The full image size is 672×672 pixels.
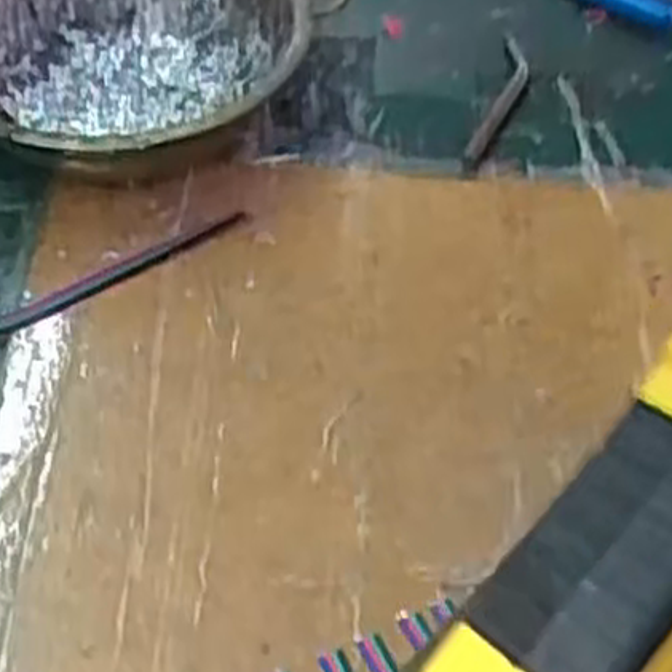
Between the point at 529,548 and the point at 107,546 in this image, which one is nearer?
the point at 529,548

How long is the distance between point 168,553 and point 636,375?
153 millimetres

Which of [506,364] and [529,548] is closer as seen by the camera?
[529,548]

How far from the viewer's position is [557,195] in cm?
41.8

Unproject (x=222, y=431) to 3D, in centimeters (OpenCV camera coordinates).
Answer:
(-3.2, 2.7, 34.5)

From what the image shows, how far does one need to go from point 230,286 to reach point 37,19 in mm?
140

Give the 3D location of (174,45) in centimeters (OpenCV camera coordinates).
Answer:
(-5.9, -10.6, 44.9)

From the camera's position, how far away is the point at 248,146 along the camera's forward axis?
1.396 feet

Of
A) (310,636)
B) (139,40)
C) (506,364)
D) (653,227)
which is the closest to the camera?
(310,636)

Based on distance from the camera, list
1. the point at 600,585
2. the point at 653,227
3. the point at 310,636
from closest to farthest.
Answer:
the point at 600,585 → the point at 310,636 → the point at 653,227

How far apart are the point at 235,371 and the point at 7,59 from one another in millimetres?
157

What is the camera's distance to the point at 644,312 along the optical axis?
39.1 centimetres

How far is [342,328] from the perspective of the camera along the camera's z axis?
0.373 metres

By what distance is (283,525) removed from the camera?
1.079 feet

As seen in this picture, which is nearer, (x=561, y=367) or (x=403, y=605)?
(x=403, y=605)

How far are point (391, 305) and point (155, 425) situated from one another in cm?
8.6

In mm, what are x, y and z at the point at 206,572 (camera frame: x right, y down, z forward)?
(-34, 63, 317)

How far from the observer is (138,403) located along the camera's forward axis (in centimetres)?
35.2

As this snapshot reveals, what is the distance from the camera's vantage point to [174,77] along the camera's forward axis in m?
0.443

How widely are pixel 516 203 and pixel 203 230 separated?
0.105 m

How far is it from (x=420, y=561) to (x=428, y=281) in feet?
0.334

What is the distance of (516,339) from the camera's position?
0.380 meters

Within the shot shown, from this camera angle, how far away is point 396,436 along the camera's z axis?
1.153ft
